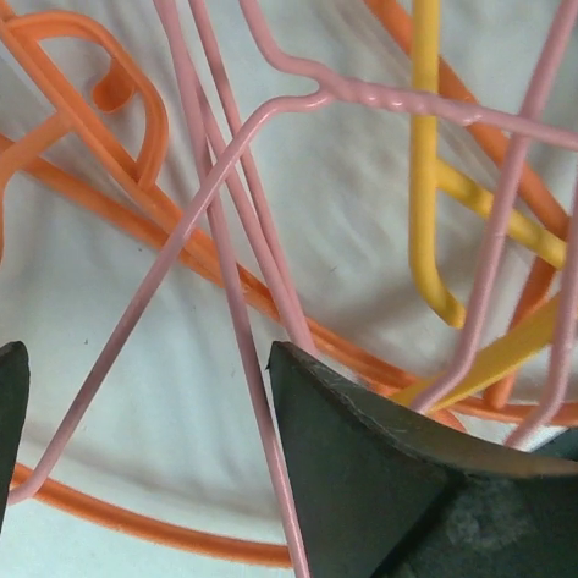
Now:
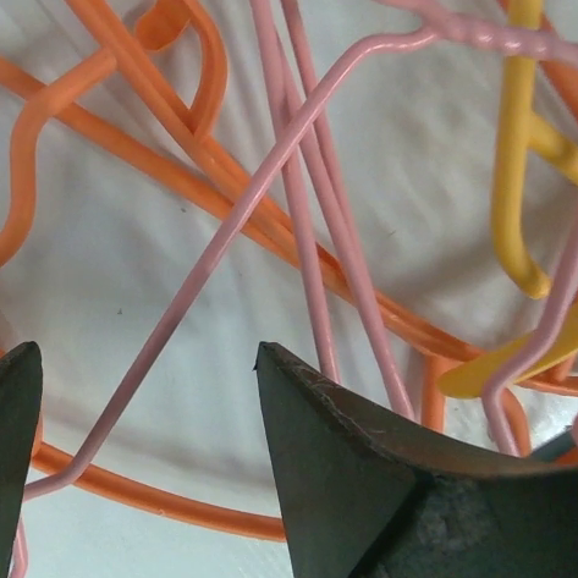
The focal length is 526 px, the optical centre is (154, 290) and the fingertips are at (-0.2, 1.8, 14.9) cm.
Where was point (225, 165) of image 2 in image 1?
[167, 209]
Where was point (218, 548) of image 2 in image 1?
[183, 567]
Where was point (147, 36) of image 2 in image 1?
[101, 100]
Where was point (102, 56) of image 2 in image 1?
[58, 117]
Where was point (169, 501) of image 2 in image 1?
[135, 521]
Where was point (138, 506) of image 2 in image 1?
[106, 525]
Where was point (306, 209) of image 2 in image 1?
[227, 239]
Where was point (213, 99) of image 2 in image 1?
[154, 152]
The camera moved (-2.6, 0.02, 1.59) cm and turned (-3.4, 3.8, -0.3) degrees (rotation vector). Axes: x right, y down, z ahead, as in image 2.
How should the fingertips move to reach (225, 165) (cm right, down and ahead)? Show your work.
Same point in image 1: (167, 209)
Lens distortion: small
Corrected for the turn = (167, 209) rotated by (3.4, -3.8, 0.3) degrees = (133, 177)
Shift in x = 133 − 225 = -92 px
Pixels from centre = 133 − 154 = -21 px
Depth = (focal length × move right − pixels from centre × move ahead) / shift = (526 × (-2.6) − (-21) × 1.59) / (-92) = (-1367.6 − (-33.39)) / (-92) = -1334.21 / (-92) = 14.5 cm
Right of the camera = (x − centre x) × depth / focal length = (225 − 154) × 14.5 / 526 = 2.0 cm
Down from the camera = (y − centre y) × depth / focal length = (165 − 290) × 14.5 / 526 = -3.4 cm
From the fingertips = (right, down, depth) − fingertips = (2.0, -3.4, 14.5) − (-0.2, 1.8, 14.9) = (2.2, -5.2, -0.4) cm
Between the fingers? no
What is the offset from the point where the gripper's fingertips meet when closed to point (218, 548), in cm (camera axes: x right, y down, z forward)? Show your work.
Same point in image 1: (183, 567)
Lens distortion: small
Corrected for the turn = (183, 567) rotated by (3.4, -3.8, 0.3) degrees = (146, 528)
Shift in x = 146 − 218 = -72 px
Pixels from centre = 146 − 154 = -8 px
Depth = (focal length × move right − pixels from centre × move ahead) / shift = (526 × (-2.6) − (-8) × 1.59) / (-72) = (-1367.6 − (-12.72)) / (-72) = -1354.88 / (-72) = 18.8 cm
Right of the camera = (x − centre x) × depth / focal length = (218 − 154) × 18.8 / 526 = 2.3 cm
Down from the camera = (y − centre y) × depth / focal length = (548 − 290) × 18.8 / 526 = 9.2 cm
From the fingertips = (right, down, depth) − fingertips = (2.3, 9.2, 18.8) − (-0.2, 1.8, 14.9) = (2.5, 7.4, 3.9) cm
Between the fingers? no
